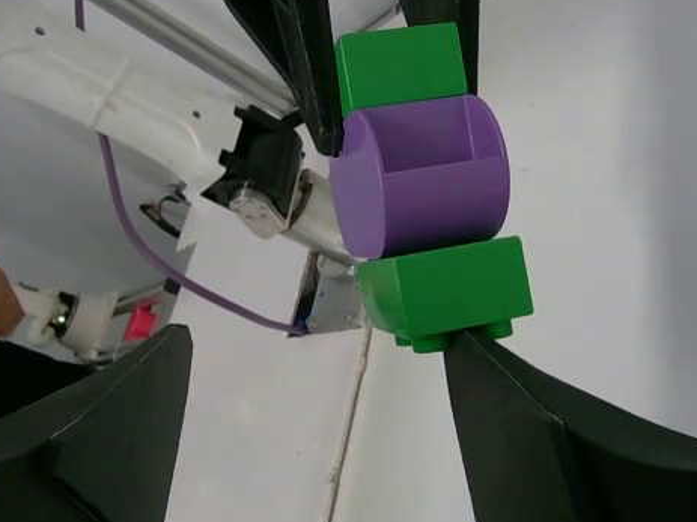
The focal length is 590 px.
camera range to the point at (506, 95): 0.495 meters
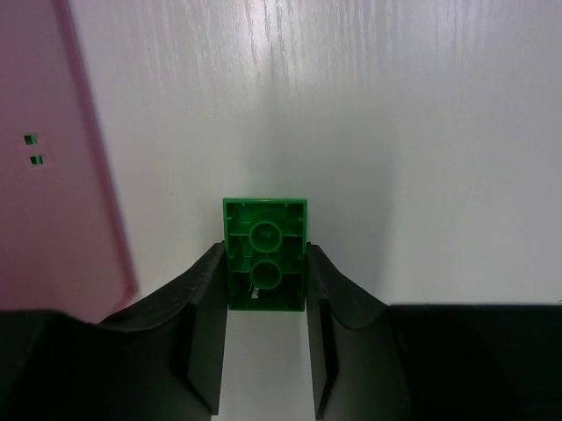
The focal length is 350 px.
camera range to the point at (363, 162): 0.144 meters
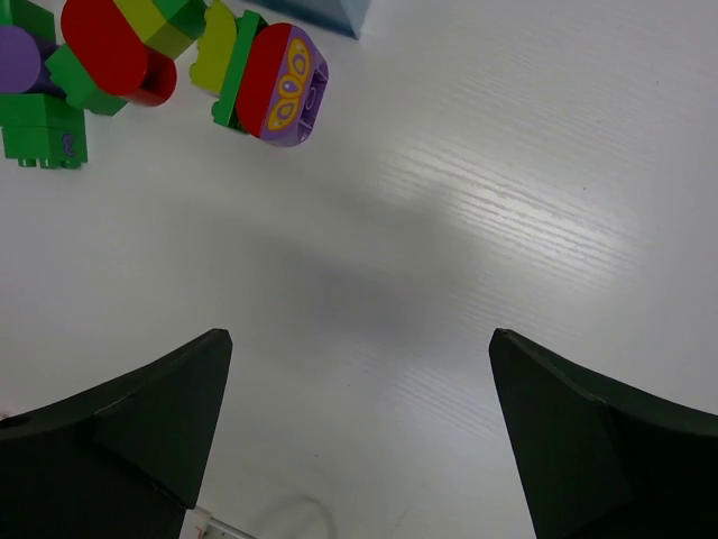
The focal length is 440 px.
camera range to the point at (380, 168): 0.271 meters
